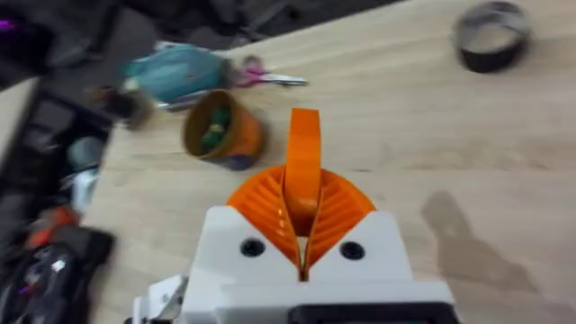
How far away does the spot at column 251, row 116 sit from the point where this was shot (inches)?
24.2 in from the camera.
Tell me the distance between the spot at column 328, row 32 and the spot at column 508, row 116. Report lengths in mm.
approx 365 mm
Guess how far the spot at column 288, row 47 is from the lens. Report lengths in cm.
Roughly 70.3 cm from the viewpoint.
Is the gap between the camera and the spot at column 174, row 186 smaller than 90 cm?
yes
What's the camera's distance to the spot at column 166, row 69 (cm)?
The depth is 72.5 cm.
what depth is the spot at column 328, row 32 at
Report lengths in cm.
The camera is 65.7 cm from the spot at column 328, row 32.
